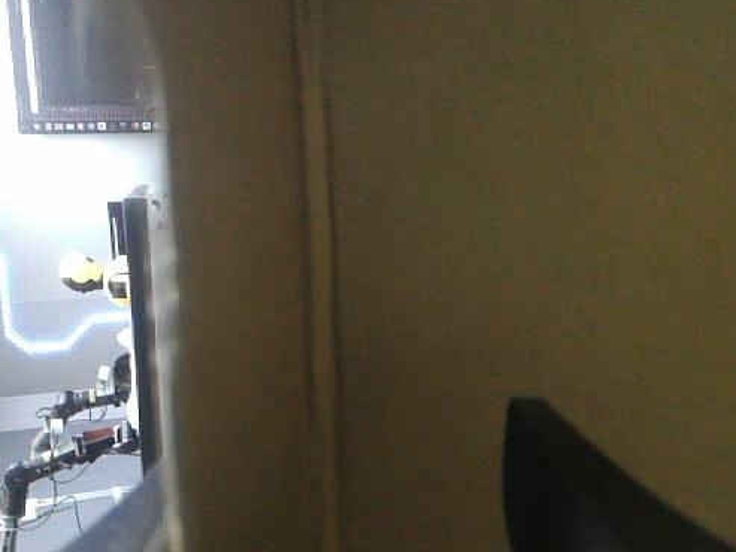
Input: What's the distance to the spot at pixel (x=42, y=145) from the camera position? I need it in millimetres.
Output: 5389 millimetres.
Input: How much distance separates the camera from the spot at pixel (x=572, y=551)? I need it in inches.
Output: 3.4 inches.
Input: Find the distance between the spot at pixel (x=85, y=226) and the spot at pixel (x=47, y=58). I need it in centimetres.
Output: 126.5 centimetres.
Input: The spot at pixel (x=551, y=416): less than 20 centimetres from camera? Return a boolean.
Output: True
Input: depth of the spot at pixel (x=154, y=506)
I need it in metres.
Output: 0.087 metres.
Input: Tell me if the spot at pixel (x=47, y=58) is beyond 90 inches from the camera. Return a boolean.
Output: True
